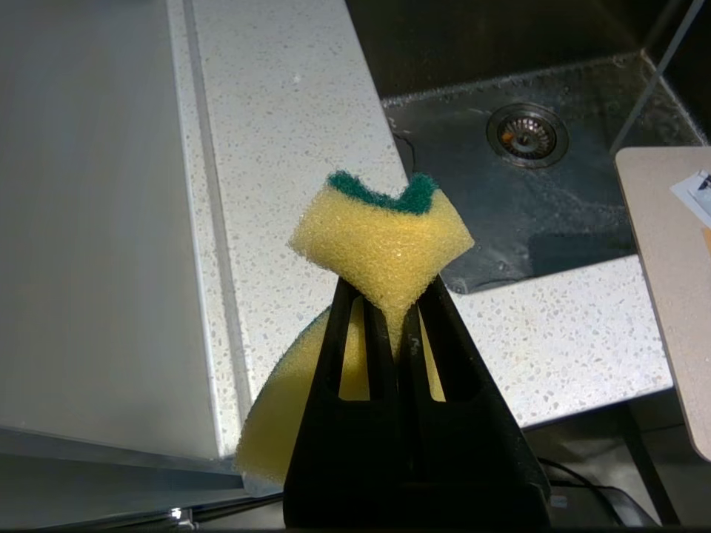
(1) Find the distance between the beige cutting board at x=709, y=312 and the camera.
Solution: The depth is 34.4 centimetres.
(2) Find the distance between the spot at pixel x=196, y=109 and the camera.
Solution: The depth is 41.5 centimetres.
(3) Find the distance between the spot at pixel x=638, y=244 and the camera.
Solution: The depth is 36.7 centimetres.
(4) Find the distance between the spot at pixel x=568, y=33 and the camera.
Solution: The depth is 70.1 centimetres.
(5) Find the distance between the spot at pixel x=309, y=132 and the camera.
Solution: The depth is 41.3 centimetres.
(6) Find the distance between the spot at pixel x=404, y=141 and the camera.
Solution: The depth is 69.2 centimetres.
